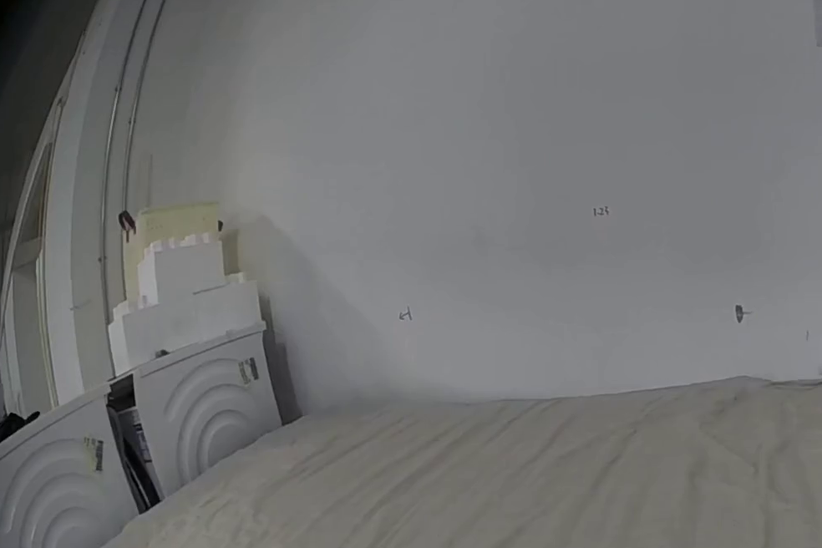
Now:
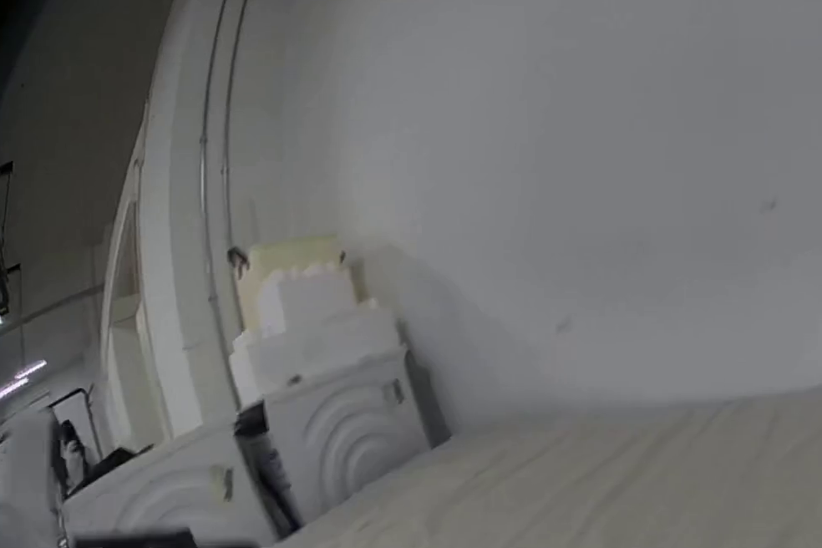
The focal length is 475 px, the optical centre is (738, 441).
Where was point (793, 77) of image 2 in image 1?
[643, 88]
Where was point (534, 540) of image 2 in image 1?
[329, 524]
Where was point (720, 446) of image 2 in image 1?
[508, 446]
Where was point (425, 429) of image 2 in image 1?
[278, 408]
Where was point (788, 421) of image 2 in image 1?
[578, 426]
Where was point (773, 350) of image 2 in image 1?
[591, 353]
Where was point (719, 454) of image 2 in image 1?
[503, 454]
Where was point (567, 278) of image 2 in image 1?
[412, 269]
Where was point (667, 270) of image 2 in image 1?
[500, 268]
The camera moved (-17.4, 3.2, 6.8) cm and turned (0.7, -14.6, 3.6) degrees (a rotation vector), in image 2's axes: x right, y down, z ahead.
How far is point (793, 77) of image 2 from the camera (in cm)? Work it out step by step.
Match in image 1: (643, 88)
Lens distortion: too large to triangulate
Estimated depth ≈ 93.0 cm
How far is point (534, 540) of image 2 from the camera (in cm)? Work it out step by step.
Match in image 1: (329, 524)
Lens distortion: too large to triangulate
Estimated depth ≈ 60.3 cm
